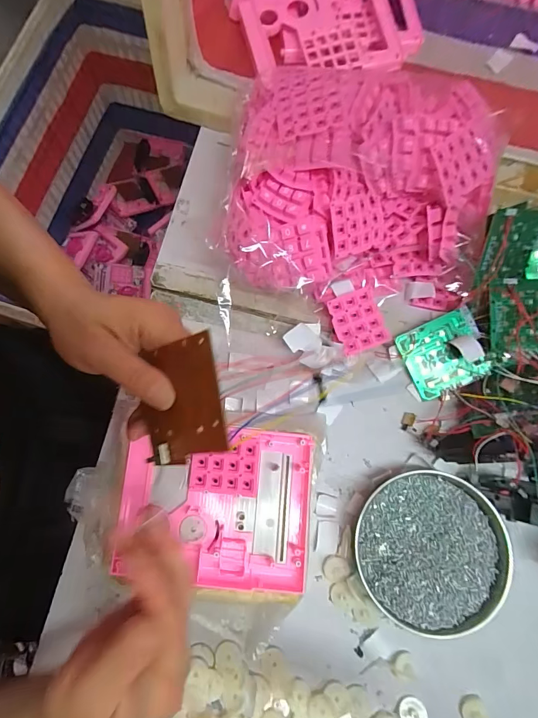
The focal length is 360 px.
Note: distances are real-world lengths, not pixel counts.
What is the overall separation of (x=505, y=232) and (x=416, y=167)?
104 mm

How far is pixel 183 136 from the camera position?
1.127 metres

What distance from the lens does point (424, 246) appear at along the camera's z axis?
384 mm

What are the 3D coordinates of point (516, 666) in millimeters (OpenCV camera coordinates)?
(220, 280, 328)

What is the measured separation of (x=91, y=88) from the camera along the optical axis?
3.344 ft

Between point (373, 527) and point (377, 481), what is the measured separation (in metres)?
0.044

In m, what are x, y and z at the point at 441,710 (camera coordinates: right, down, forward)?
(0.149, 0.311, 0.310)

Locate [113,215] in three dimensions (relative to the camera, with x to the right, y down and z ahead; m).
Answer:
(-0.485, -0.429, 1.076)

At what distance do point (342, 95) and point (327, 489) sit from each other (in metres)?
0.360

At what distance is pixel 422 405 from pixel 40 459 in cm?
42.2

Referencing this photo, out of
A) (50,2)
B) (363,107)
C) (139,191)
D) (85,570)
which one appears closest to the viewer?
(85,570)

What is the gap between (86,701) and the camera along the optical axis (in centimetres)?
15.8

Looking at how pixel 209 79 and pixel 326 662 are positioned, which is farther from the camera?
pixel 209 79

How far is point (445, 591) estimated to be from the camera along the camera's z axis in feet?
1.056

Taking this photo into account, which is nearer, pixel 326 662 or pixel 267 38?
pixel 326 662

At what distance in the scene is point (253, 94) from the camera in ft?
1.234

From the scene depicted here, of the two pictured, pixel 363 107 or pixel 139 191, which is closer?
pixel 363 107

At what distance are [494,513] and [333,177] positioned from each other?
33.4 centimetres

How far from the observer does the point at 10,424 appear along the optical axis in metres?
0.356

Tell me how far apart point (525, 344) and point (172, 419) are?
0.339m

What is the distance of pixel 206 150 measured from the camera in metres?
0.443

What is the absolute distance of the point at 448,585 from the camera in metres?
0.324

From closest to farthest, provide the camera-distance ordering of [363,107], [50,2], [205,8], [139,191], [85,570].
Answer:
[85,570] → [363,107] → [205,8] → [50,2] → [139,191]
